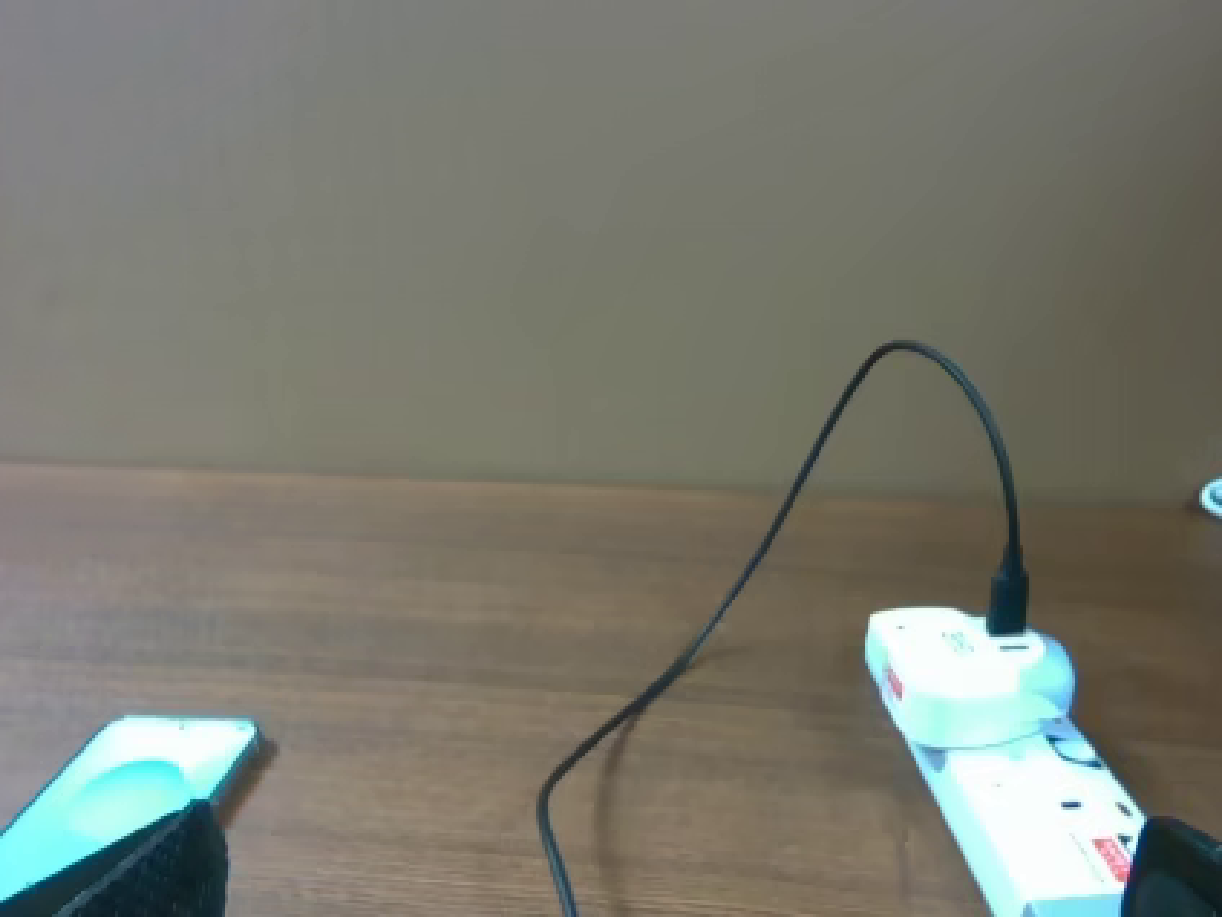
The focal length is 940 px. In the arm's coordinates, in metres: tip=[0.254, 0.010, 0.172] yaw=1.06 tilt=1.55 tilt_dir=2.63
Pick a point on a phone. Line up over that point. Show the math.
Phone: pixel (157, 762)
Spot straight below the gripper: below the image
Error right in the image ≈ -0.206 m
Error up in the image ≈ 0.220 m
Image right, in the arm's axes = (cos(yaw), sin(yaw)) = (cos(1.06), sin(1.06)) = (0.489, 0.872)
Image up, in the arm's axes = (-sin(yaw), cos(yaw)) = (-0.872, 0.489)
Move = error right * image right + error up * image up = -0.206 * (0.489, 0.872) + 0.220 * (-0.872, 0.489) = (-0.293, -0.072) m
New position = tip + move = (0.254, 0.010) + (-0.293, -0.072) = (-0.039, -0.062) m
Distance to move = sqrt((-0.293)^2 + (-0.072)^2) = 0.302 m
Already lined up (within 0.02 m)? 0.302 >= 0.02, so no
